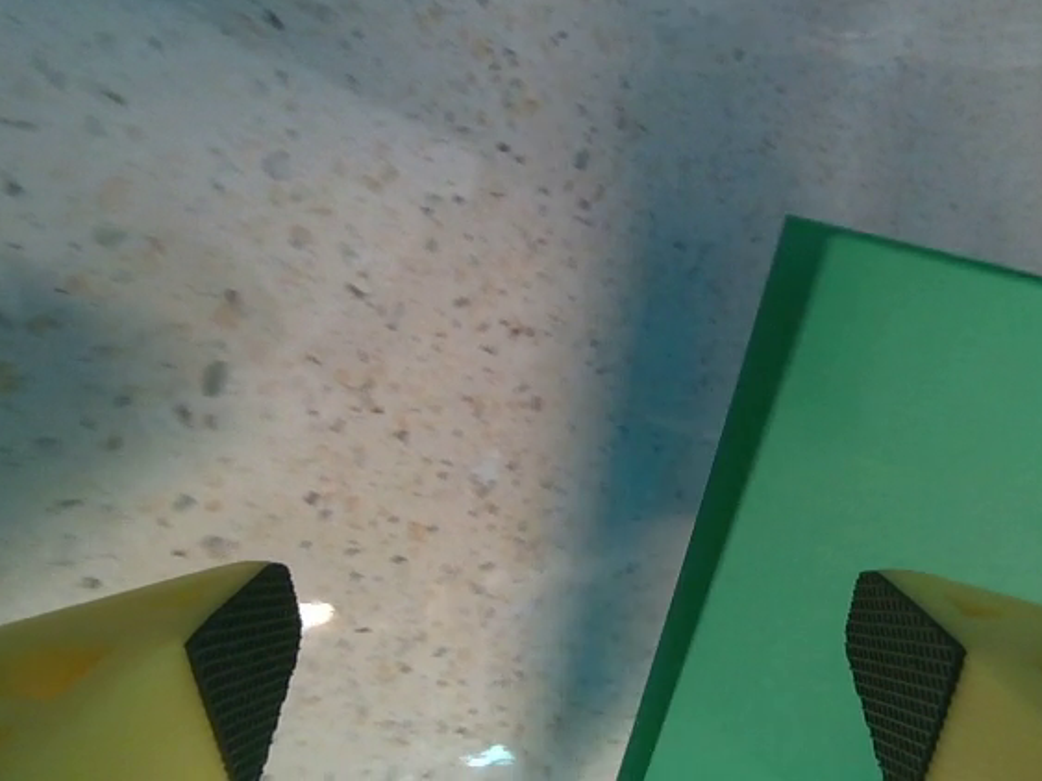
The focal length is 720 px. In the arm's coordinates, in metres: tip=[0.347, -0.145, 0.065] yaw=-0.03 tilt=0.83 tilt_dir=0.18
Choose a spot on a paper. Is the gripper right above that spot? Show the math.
Paper: pixel (933, 485)
Spot straight below the gripper: (347, 459)
Gap right in the image ~ 0.077 m
Gap up in the image ~ -0.008 m
Image right, in the arm's axes = (cos(yaw), sin(yaw)) = (cos(-0.03), sin(-0.03)) = (1.000, -0.030)
Image up, in the arm's axes = (-sin(yaw), cos(yaw)) = (0.030, 1.000)
Move = gap right * image right + gap up * image up = 0.077 * (1.000, -0.030) + (-0.008) * (0.030, 1.000) = (0.077, -0.010) m
New position = tip + move = (0.347, -0.145) + (0.077, -0.010) = (0.424, -0.155) m
Length of the move = sqrt(0.077**2 + (-0.010)**2) = 0.078 m
Lined up (within 0.02 m)? 0.078 >= 0.02, so no
